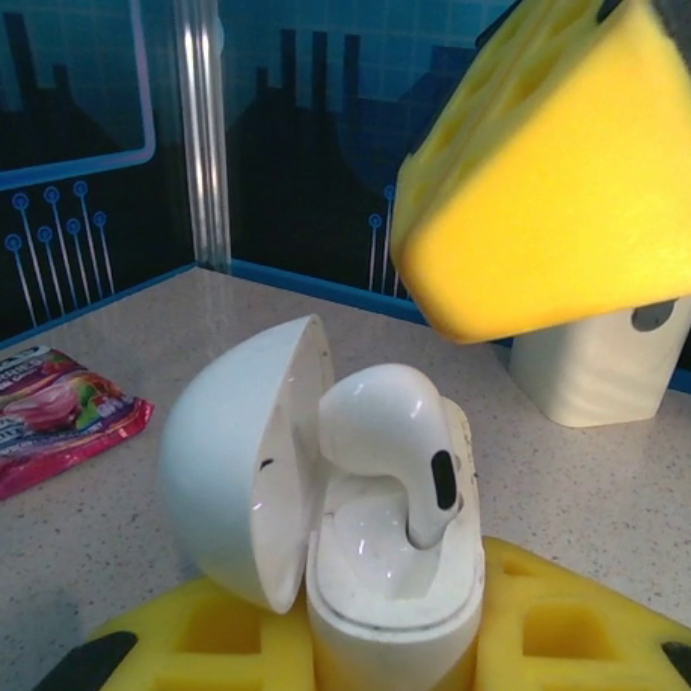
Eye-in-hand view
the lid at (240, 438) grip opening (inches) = 0.7
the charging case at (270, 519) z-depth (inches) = 2.3
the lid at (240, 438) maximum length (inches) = 1.2
